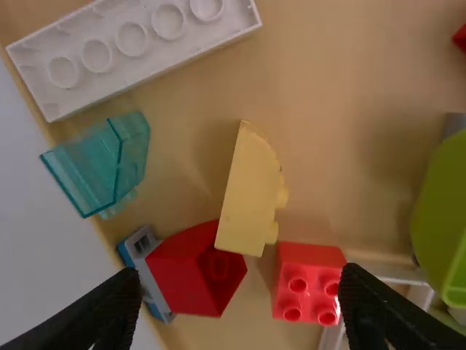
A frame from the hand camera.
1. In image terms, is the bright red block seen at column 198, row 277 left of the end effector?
Yes.
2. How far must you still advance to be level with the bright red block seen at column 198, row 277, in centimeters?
2.2 cm.
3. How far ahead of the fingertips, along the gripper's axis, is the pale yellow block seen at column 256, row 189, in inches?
1.0 in.
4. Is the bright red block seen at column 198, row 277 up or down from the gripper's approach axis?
Down.
